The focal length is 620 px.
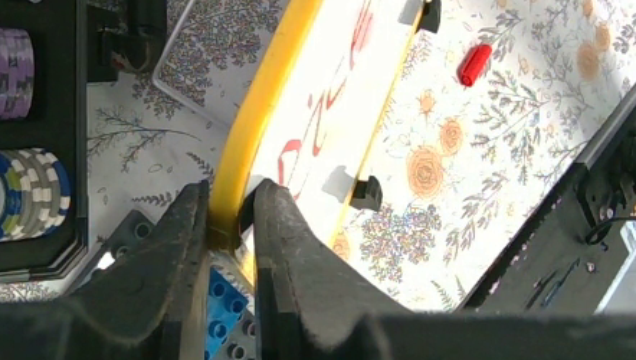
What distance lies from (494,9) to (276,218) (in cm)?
48.3

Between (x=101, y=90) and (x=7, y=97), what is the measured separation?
8.8 centimetres

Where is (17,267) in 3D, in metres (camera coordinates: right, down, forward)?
(-0.129, 0.038, 0.257)

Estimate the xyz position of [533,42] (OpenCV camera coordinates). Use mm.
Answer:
(194, -126, 578)

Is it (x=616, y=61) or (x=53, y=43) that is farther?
(x=616, y=61)

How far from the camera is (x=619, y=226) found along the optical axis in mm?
660

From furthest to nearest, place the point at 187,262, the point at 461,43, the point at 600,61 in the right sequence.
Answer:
1. the point at 600,61
2. the point at 461,43
3. the point at 187,262

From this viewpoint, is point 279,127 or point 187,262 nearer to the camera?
point 187,262

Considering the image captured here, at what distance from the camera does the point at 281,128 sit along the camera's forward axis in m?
0.138

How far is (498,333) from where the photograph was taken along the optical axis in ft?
0.115

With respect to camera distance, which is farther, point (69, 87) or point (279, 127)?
point (69, 87)

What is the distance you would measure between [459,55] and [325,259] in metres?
0.449

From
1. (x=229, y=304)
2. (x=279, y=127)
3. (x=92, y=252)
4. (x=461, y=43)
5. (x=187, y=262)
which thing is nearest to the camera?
(x=187, y=262)

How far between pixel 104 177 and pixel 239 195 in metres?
0.229

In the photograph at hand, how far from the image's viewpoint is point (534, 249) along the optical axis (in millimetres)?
578

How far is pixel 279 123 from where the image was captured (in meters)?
0.134

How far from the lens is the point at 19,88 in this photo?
241 mm

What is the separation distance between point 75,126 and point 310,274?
210 mm

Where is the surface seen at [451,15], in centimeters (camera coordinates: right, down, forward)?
(10.7, -13.5, 50.8)

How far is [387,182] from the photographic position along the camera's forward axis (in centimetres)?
46.6

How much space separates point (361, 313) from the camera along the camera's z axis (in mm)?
76

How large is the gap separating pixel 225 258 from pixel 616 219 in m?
0.597

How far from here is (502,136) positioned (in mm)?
551
